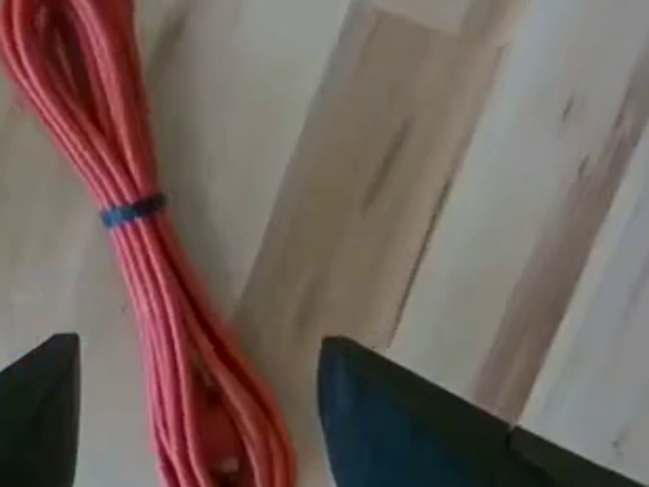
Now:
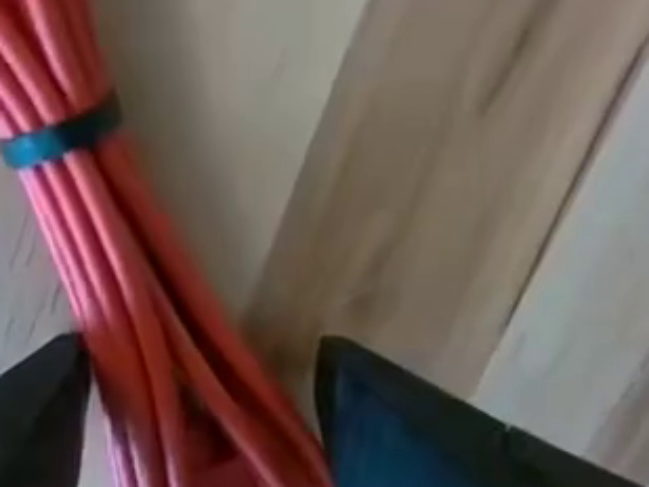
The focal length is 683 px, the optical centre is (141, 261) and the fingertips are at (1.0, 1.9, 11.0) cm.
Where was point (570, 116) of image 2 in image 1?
[406, 224]
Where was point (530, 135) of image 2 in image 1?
[386, 230]
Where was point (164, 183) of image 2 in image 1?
[182, 246]
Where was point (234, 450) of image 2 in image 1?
[222, 400]
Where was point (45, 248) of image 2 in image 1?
[120, 273]
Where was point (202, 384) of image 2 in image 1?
[206, 356]
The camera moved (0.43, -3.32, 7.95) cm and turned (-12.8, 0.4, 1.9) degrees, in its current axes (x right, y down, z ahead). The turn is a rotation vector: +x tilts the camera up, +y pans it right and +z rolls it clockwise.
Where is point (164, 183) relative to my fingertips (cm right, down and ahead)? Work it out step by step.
Same point in image 1: (182, 246)
Lens distortion: small
Without the rotation = (182, 246) rotated by (12.8, -0.4, -1.9) degrees = (175, 89)
Shift in y = 89 - 183 = -94 px
Pixels from centre = 89 - 261 = -172 px
Depth = (focal length * move down - pixels from centre * move ahead) / shift = (683 * (-3.32) - (-172) * 7.95) / (-94) = (-2267.56 - (-1367.4)) / (-94) = -900.16 / (-94) = 9.6 cm
Right of the camera = (x - centre x) * depth / focal length = (164 - 141) * 9.6 / 683 = 0.3 cm
Down from the camera = (y - centre y) * depth / focal length = (183 - 261) * 9.6 / 683 = -1.1 cm
Offset = (right, down, depth) - fingertips = (0.3, -1.1, 9.6) - (1.0, 1.9, 11.0) = (-0.7, -3.0, -1.4) cm
Between the fingers? no
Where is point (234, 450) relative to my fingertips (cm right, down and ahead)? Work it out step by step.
Same point in image 1: (222, 400)
Lens distortion: small
Without the rotation = (222, 400) rotated by (12.8, -0.4, -1.9) degrees = (218, 243)
Shift in y = 243 - 450 = -207 px
Pixels from centre = 243 - 261 = -18 px
Depth = (focal length * move down - pixels from centre * move ahead) / shift = (683 * (-3.32) - (-18) * 7.95) / (-207) = (-2267.56 - (-143.1)) / (-207) = -2124.46 / (-207) = 10.3 cm
Right of the camera = (x - centre x) * depth / focal length = (234 - 141) * 10.3 / 683 = 1.4 cm
Down from the camera = (y - centre y) * depth / focal length = (450 - 261) * 10.3 / 683 = 2.9 cm
Offset = (right, down, depth) - fingertips = (1.4, 2.9, 10.3) - (1.0, 1.9, 11.0) = (0.4, 1.0, -0.7) cm
Between the fingers? yes
